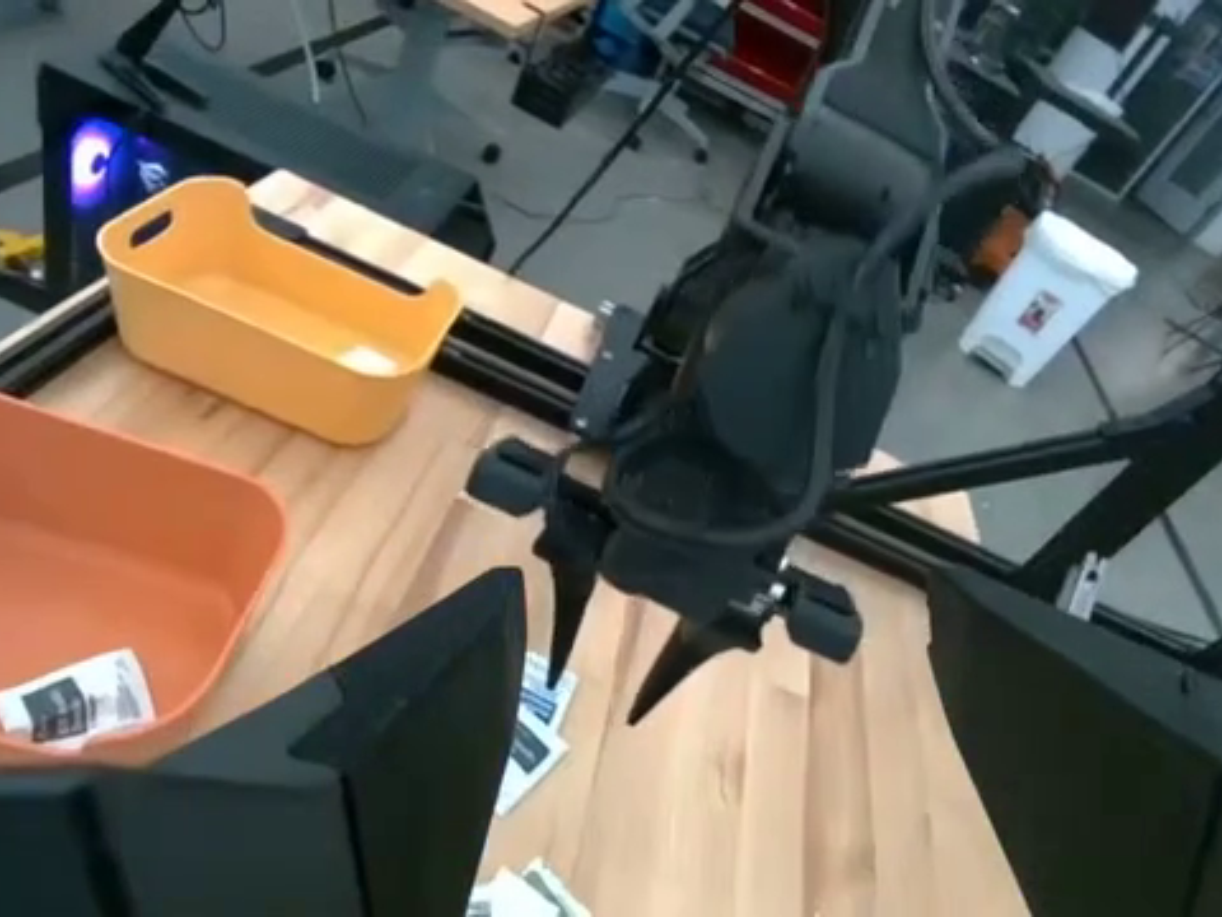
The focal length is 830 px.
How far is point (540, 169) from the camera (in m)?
3.039
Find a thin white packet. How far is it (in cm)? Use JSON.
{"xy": [87, 699], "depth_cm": 37.3}
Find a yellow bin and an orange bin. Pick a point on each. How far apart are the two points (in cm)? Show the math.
Yellow bin: at (314, 314), depth: about 62.4 cm
Orange bin: at (49, 546), depth: about 41.6 cm
Difference across the image: about 16.4 cm
Depth difference = 62.4 - 41.6 = 20.8 cm
Distance = sqrt(difference across the image^2 + depth difference^2) = sqrt(16.4^2 + 20.8^2) = 26.5 cm
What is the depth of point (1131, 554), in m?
2.849
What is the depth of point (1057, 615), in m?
0.089
